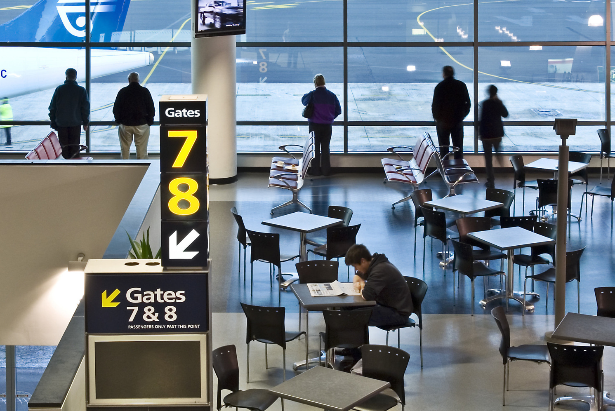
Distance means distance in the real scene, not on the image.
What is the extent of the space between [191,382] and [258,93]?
12762 millimetres

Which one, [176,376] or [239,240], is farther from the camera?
[239,240]

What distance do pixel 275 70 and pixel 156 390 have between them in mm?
12728

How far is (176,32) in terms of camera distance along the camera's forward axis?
58.3ft

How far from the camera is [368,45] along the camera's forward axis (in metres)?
17.7

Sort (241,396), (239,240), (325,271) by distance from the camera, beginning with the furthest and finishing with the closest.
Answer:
(239,240), (325,271), (241,396)

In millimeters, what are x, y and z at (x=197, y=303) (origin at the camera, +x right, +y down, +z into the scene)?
(-610, 541, 5664)

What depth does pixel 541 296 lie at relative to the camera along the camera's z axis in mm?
10836

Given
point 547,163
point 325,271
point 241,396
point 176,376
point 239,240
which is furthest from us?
point 547,163

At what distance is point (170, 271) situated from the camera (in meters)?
5.59

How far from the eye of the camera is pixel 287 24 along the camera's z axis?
17.8 meters

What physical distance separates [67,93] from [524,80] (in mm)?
8411

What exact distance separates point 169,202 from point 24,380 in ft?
48.1

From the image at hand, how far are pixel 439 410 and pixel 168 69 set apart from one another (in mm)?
11454

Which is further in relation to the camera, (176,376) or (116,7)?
(116,7)

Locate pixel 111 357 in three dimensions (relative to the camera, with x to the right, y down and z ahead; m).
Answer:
(-1.09, 0.85, 5.69)

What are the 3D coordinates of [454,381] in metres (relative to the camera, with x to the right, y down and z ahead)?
(1.21, 1.45, 8.57)

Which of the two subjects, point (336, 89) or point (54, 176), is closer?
point (54, 176)

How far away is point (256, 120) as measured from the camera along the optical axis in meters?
18.0

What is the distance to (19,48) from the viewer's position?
57.5 ft

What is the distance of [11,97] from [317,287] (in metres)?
10.6

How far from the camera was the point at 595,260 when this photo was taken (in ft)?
39.3

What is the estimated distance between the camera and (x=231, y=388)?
7644 mm
